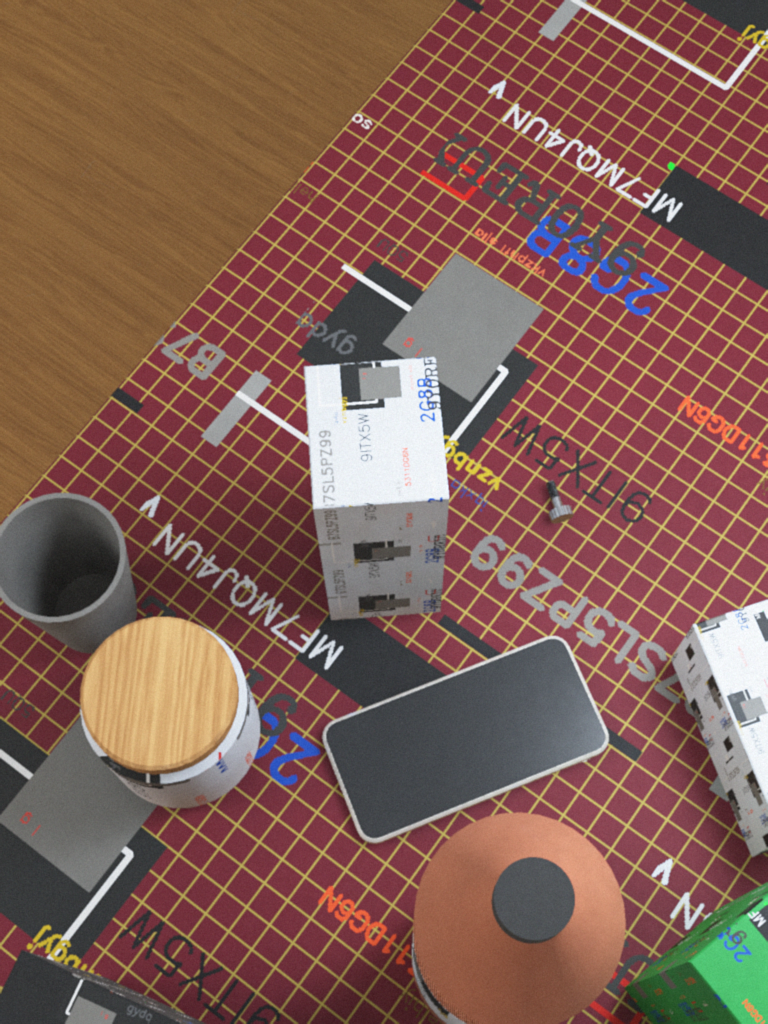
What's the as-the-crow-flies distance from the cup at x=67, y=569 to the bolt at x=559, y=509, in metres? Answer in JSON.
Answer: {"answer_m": 0.298}
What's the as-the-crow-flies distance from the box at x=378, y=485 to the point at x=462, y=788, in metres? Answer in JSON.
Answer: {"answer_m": 0.224}
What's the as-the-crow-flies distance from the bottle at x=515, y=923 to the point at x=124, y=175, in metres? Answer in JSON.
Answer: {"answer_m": 1.733}
